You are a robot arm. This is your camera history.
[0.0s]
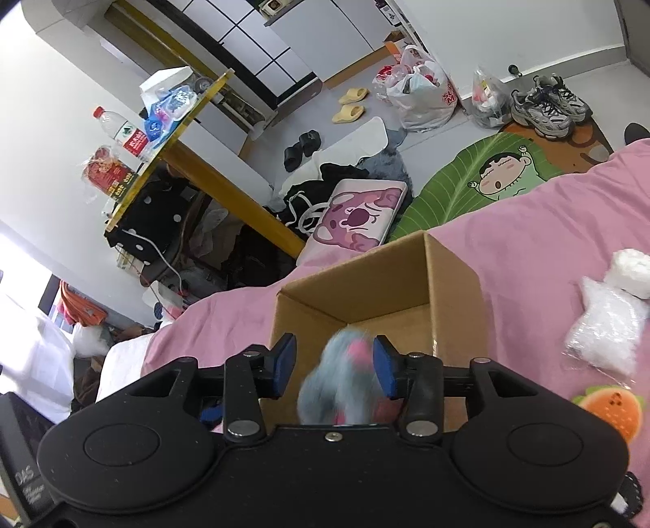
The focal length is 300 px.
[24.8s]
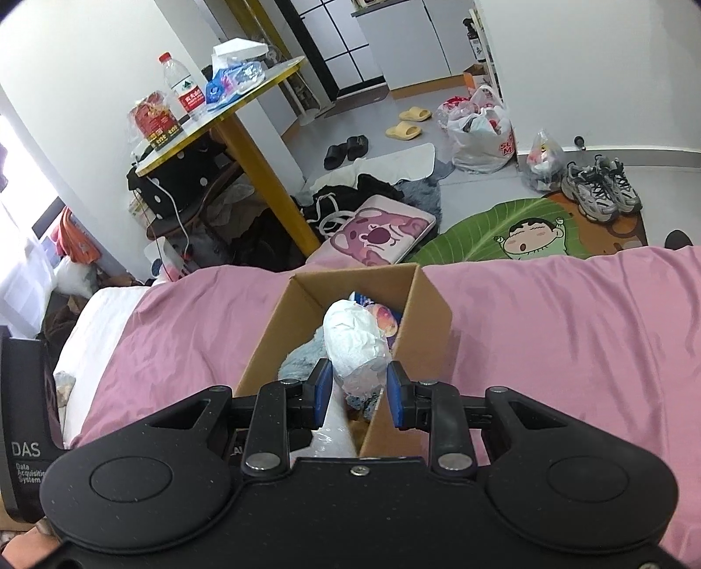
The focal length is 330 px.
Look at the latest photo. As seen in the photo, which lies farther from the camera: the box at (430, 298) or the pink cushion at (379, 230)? pink cushion
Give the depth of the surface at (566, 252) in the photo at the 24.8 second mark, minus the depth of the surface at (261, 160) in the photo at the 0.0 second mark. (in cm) -133
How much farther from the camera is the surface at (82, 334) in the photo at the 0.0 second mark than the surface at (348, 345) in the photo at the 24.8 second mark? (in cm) 149
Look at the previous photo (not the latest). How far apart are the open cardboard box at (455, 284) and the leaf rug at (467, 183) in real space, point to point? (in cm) 82
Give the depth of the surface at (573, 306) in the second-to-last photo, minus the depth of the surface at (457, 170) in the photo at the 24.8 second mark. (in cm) -107
